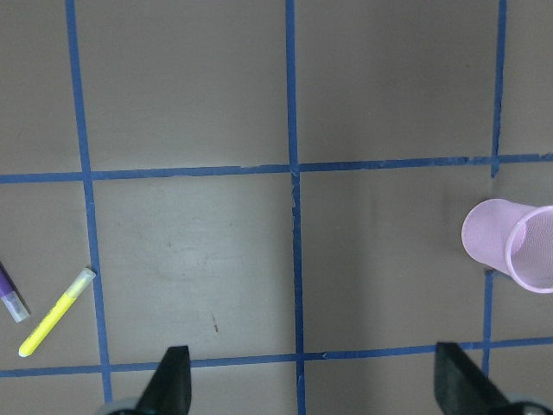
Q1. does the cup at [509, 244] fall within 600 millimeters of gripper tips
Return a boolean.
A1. True

